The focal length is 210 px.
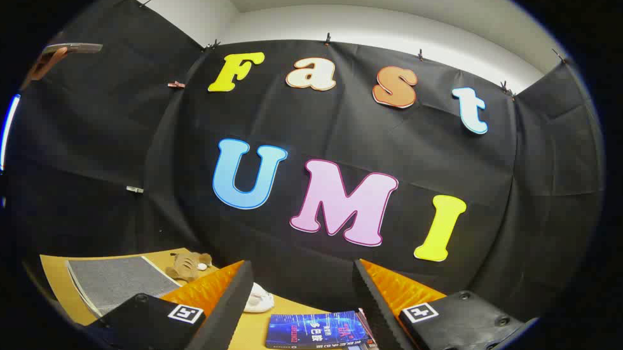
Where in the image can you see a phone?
[82, 48]

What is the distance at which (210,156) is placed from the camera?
93.5 cm

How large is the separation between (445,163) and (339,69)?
2.191ft

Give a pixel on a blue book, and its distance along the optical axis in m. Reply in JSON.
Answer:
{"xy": [318, 331], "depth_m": 0.409}

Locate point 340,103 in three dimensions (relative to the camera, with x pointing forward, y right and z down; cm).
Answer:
(82.9, 12.3, -34.7)

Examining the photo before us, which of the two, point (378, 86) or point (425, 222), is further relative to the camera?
point (378, 86)

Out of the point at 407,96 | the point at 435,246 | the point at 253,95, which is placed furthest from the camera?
the point at 253,95

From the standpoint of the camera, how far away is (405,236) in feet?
2.31

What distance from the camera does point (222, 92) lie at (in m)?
1.00

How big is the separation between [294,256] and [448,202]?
2.165 ft

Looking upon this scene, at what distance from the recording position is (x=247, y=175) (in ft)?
2.84

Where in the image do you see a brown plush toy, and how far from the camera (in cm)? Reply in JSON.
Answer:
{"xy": [190, 264], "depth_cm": 62.8}

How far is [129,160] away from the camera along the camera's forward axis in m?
0.85

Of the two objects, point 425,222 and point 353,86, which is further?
point 353,86

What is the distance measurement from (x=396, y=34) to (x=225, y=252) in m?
1.63

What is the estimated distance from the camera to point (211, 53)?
1109 millimetres

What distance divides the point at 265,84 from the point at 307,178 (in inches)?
23.25

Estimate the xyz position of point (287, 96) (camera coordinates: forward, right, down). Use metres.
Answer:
(0.889, -0.107, -0.410)

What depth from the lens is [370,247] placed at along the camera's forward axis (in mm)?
725

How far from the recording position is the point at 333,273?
732 mm
